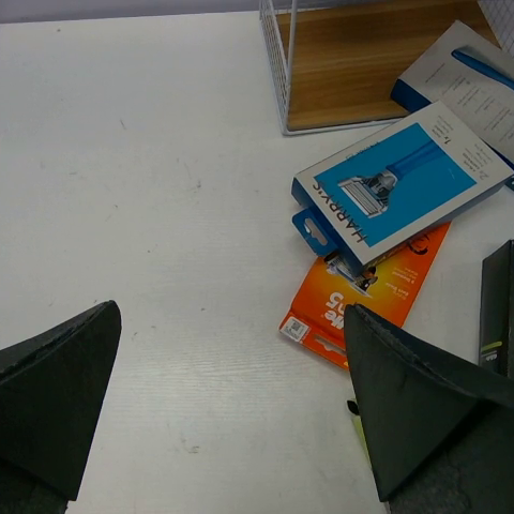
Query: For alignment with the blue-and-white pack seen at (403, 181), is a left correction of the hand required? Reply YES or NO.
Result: NO
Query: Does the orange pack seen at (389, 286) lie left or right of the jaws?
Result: Right
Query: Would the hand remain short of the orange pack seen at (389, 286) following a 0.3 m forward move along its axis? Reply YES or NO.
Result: NO
